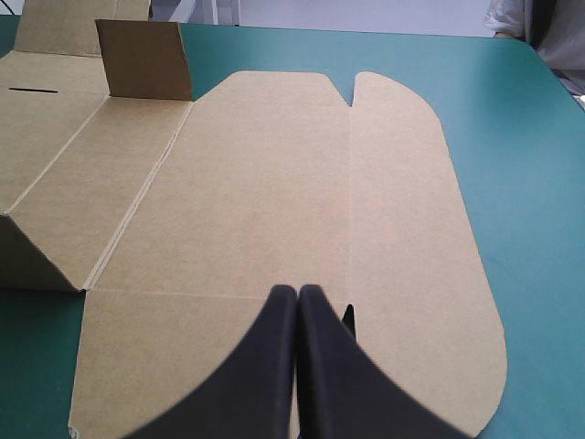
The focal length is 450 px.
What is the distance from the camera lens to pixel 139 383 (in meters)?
0.264

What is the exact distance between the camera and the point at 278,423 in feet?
0.203

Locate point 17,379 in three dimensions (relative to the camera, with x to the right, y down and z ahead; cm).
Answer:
(-16.0, 10.6, 26.6)

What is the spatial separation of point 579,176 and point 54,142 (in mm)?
508

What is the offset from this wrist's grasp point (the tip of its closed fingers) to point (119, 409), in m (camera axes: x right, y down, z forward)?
(-0.097, 0.085, 0.131)

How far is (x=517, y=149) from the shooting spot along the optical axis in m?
0.466

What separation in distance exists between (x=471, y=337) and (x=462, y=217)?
4.82 inches

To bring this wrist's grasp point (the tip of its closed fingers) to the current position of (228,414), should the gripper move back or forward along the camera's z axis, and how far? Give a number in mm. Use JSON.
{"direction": "back", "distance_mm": 58}

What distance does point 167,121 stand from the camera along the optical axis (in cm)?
48.7

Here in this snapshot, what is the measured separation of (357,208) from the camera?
0.392m

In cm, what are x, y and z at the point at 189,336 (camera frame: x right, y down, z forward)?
(-6.4, 8.8, 28.9)

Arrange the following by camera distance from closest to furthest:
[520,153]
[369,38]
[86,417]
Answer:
[86,417], [520,153], [369,38]

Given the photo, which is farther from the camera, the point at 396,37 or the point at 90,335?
the point at 396,37

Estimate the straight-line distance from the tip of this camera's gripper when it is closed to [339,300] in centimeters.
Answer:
19.8

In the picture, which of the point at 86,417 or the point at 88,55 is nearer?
the point at 86,417

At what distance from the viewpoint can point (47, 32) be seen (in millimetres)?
603

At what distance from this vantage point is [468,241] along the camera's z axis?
36.4 cm

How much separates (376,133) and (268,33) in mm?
299

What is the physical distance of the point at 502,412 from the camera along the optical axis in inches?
10.21

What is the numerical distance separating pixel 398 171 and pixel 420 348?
0.191 m

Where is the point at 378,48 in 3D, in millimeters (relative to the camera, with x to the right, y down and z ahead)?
(127, -217, 657)

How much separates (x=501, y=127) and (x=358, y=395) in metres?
0.492

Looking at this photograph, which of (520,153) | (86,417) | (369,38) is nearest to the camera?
(86,417)

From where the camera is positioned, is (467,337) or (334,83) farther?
(334,83)

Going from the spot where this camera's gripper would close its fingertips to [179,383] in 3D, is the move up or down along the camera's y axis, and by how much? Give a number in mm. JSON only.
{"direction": "down", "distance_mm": 76}

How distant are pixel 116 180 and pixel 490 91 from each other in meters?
0.446

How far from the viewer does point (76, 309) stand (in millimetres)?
303
